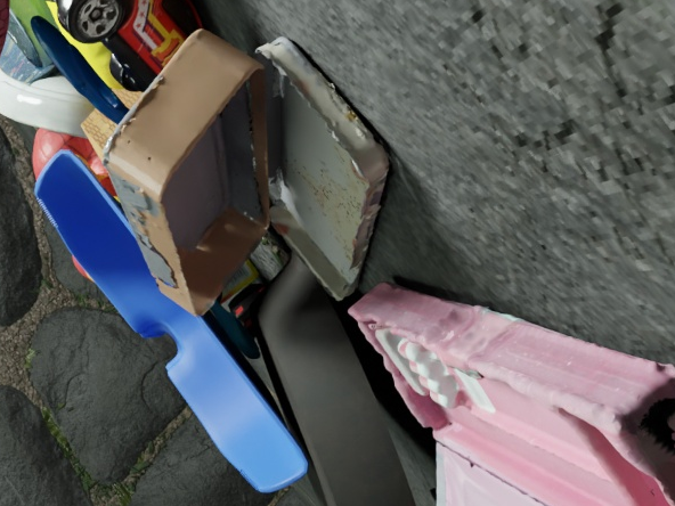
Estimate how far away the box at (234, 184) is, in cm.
51.0
